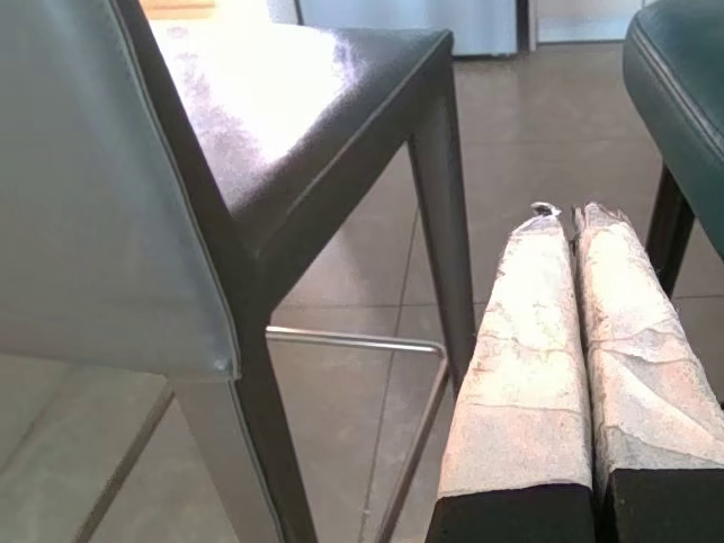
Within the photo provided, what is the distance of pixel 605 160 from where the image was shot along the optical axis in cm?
158.4

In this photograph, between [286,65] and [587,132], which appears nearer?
[286,65]

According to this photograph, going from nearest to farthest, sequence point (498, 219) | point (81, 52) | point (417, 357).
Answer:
point (81, 52) → point (417, 357) → point (498, 219)

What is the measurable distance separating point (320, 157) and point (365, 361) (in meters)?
0.723

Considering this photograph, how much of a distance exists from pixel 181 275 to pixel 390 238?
1107 millimetres

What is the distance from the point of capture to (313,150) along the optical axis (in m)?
0.476

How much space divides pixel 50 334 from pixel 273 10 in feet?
6.427

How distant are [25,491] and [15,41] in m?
0.905

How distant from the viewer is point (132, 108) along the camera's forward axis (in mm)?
301

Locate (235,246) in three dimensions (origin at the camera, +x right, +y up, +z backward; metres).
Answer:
(-0.058, 0.012, -0.367)

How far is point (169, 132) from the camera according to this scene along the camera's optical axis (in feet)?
1.033

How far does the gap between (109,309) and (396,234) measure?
1.098m

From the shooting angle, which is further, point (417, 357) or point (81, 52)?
point (417, 357)

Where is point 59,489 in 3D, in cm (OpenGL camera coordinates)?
(-38.9, -28.8, -104.5)

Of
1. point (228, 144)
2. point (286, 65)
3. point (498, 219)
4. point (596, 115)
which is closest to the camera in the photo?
point (228, 144)

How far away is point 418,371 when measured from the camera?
1.125m

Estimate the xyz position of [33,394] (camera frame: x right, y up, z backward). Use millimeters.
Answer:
(-463, -178, -1153)

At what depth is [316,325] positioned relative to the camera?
1251 mm

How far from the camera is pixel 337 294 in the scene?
1.314 m

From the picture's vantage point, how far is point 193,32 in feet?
2.273

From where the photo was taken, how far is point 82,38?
0.924 feet

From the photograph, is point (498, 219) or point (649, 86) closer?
point (649, 86)

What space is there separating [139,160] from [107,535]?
2.609 ft
